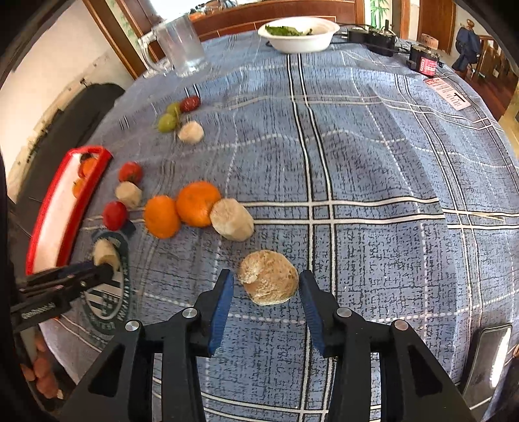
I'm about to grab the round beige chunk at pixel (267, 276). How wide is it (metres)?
Around 0.030 m, I'd say.
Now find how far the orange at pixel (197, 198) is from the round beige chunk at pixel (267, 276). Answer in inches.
Looks like 3.1 in.
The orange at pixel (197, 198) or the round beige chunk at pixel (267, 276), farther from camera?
I think the orange.
